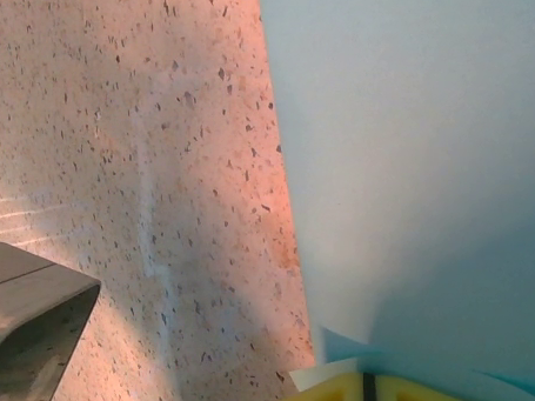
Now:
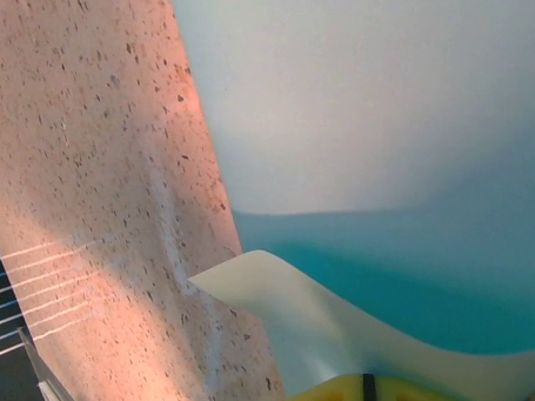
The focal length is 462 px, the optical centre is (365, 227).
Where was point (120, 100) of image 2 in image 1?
[190, 120]
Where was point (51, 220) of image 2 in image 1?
[46, 199]
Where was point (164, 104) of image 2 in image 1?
[253, 145]
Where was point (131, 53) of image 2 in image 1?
[223, 79]
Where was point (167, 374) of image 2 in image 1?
[162, 399]
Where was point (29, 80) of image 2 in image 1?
[64, 55]
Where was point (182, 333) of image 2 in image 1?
[198, 370]
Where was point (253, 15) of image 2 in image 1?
[421, 106]
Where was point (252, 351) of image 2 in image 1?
out of view
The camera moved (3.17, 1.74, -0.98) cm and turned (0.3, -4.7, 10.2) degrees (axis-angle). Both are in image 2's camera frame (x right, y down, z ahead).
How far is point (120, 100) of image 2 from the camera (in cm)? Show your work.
In image 1: (190, 120)
Lens distortion: small
Without the rotation = (190, 120) rotated by (-0.3, 4.7, -10.2) degrees = (217, 154)
Disparity in x = 217 - 120 = 97 px
Pixels from centre = 217 - 365 = -148 px
Depth = (focal length · move right - pixels from centre · move ahead) / disparity = (462 · 3.17 - (-148) · (-0.98)) / 97 = (1464.54 - 145.04) / 97 = 1319.5 / 97 = 13.6 cm
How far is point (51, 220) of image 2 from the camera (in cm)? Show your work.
In image 1: (46, 199)
Lens distortion: small
Without the rotation = (46, 199) rotated by (-0.3, 4.7, -10.2) degrees = (99, 254)
Disparity in x = 99 - 51 = 48 px
Pixels from centre = 99 - 365 = -266 px
Depth = (focal length · move right - pixels from centre · move ahead) / disparity = (462 · 3.17 - (-266) · (-0.98)) / 48 = (1464.54 - 260.68) / 48 = 1203.86 / 48 = 25.1 cm
